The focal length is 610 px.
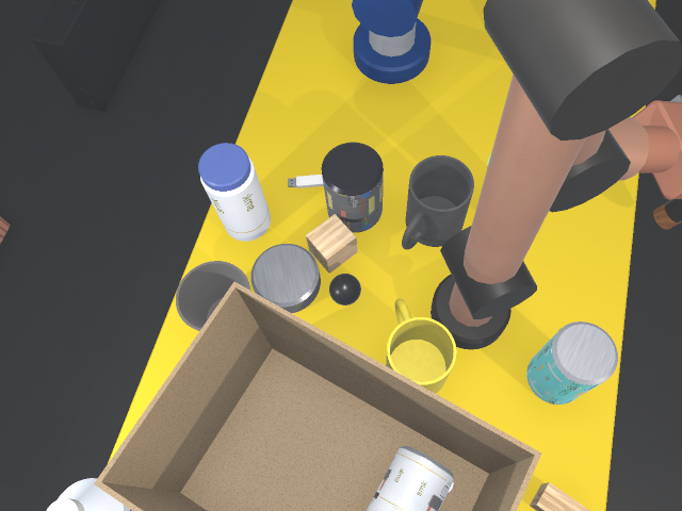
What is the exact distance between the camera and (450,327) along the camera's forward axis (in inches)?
28.50

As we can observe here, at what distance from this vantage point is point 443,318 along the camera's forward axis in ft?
2.390

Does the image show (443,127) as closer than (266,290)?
No

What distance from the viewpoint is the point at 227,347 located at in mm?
614

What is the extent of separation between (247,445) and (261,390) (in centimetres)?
6.5

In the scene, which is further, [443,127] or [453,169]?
[443,127]

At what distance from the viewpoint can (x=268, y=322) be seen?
62.0 cm

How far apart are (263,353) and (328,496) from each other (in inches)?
7.00

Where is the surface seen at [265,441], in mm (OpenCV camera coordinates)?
(-87, 216, 715)

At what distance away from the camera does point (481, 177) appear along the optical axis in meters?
0.841

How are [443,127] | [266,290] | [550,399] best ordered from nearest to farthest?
[550,399] → [266,290] → [443,127]

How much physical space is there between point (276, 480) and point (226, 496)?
0.058m

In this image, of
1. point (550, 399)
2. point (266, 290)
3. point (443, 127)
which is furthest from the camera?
point (443, 127)

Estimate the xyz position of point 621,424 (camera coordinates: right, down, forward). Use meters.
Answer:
(0.713, 0.429, 1.547)

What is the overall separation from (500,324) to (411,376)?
0.400ft

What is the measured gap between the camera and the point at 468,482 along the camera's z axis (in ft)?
2.248

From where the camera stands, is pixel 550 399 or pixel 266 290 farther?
pixel 266 290

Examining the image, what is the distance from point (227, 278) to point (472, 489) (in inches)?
14.69

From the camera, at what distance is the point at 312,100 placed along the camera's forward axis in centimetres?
90.6

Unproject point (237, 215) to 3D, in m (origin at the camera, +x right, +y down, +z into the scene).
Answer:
(-0.126, -0.048, 0.747)

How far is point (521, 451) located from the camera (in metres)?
0.504

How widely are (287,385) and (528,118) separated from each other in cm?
48.2

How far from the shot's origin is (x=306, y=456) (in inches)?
27.79
